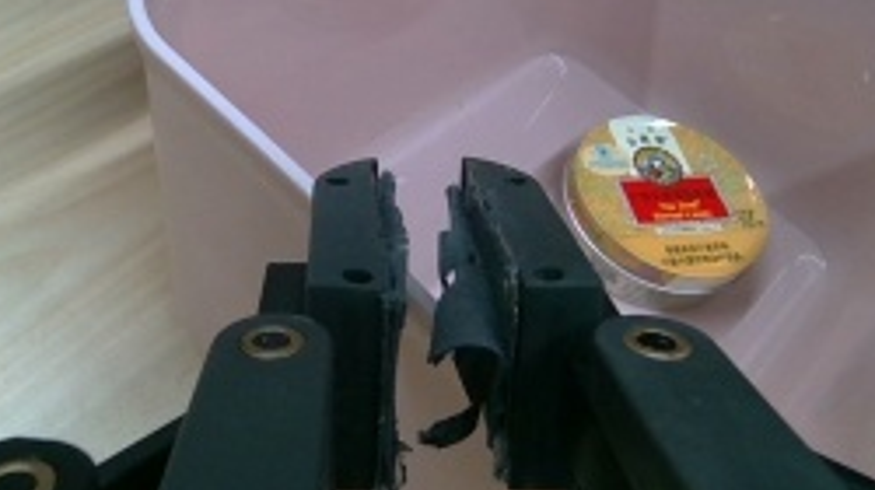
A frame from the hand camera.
I'd like to know the width of the tin lid located at (670, 211). I need it in mm. Roughly is fine.
68
depth from camera for the tin lid located at (670, 211)
I need it in mm. Roughly is fine.
256
